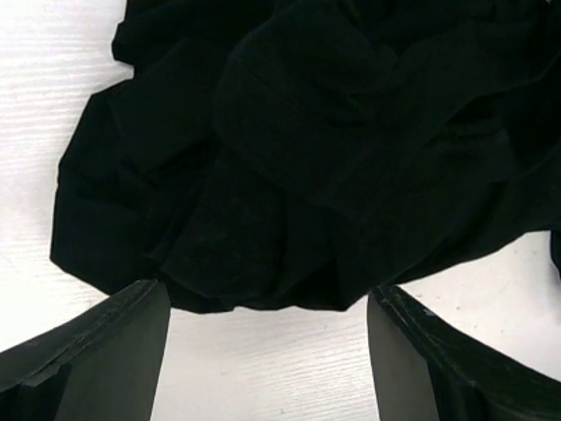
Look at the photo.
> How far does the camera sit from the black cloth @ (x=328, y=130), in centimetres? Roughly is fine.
Its depth is about 21 cm.
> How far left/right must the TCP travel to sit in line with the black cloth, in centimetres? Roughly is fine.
My estimate is 2 cm to the right.
